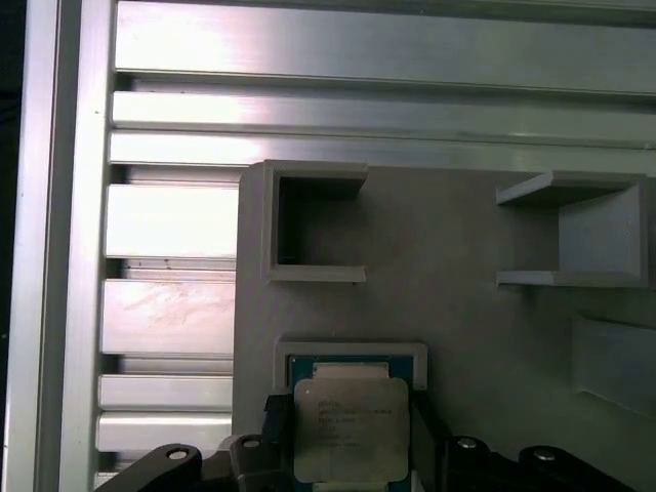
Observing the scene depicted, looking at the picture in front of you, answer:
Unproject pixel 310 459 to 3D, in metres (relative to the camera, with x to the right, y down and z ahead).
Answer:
(-0.006, 0.077, 0.148)

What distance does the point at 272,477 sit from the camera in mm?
94

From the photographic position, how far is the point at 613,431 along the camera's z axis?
170 mm

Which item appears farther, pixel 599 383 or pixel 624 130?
pixel 624 130

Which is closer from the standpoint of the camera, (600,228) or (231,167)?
(600,228)

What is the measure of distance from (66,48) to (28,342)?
12.5 centimetres

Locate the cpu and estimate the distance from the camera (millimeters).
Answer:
(352, 431), 148 millimeters

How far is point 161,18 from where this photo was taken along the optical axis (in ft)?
0.573

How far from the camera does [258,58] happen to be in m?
0.176

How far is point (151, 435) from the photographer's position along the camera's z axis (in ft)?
0.551

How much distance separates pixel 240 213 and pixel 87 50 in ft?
0.319

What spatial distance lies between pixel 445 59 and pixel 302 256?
10.8 centimetres

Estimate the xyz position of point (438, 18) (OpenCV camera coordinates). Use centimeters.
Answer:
(5.0, -10.3, 18.0)

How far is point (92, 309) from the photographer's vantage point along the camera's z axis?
6.63 inches

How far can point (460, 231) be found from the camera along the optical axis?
17.0 centimetres

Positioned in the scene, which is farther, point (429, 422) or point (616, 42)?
point (616, 42)

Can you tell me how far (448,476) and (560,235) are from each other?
0.115 m

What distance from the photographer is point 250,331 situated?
0.537 feet
